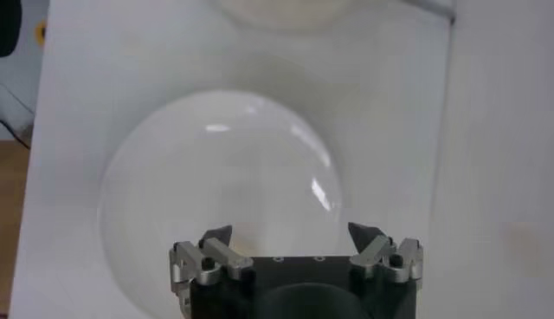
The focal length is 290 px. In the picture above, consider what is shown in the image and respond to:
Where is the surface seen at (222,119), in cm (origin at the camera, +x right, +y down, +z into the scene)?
(-7.4, -5.9, 37.0)

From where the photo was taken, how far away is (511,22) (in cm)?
42.3

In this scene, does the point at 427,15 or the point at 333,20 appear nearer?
the point at 333,20

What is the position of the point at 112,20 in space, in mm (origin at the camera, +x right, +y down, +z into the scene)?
(-203, -176, 343)

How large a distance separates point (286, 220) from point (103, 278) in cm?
24.2

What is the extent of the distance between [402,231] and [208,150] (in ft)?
1.128

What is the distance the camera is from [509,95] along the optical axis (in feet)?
1.358

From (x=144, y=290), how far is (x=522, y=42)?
0.615 metres

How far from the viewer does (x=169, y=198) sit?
36.1cm

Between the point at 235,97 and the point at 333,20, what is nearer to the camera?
the point at 235,97

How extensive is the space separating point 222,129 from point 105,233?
0.184 meters

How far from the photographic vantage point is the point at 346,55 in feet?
1.445

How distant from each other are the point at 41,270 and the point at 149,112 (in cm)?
22.0

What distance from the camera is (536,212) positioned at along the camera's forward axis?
1.209 feet

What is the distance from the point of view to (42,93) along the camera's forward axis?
1.062 ft

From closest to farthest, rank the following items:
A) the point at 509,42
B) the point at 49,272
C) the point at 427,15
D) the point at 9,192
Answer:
the point at 49,272
the point at 509,42
the point at 427,15
the point at 9,192

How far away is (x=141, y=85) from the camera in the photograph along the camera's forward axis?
0.355 metres

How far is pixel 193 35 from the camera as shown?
0.372 meters

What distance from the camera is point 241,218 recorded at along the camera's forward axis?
0.391 metres

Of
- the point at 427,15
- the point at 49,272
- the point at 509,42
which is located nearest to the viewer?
the point at 49,272

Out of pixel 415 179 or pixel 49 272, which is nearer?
pixel 49 272

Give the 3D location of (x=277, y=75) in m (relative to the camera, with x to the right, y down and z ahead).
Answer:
(-0.003, -0.127, 0.408)

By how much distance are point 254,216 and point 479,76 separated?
1.393ft
